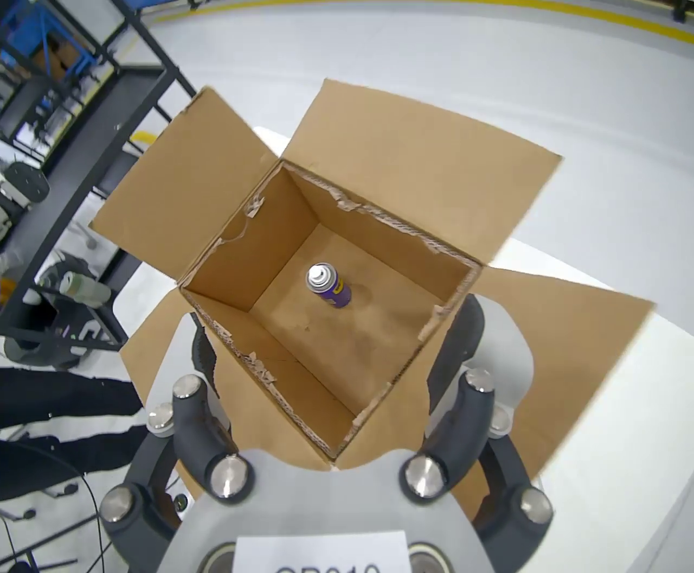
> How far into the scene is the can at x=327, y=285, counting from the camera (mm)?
346 millimetres from the camera.
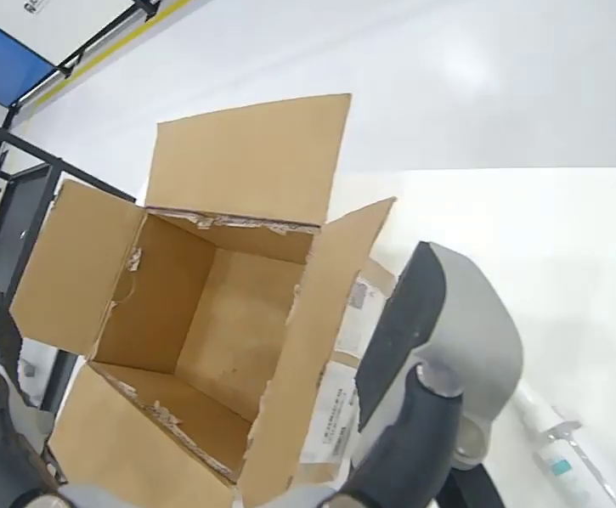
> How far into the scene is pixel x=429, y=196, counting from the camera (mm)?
506 millimetres from the camera.
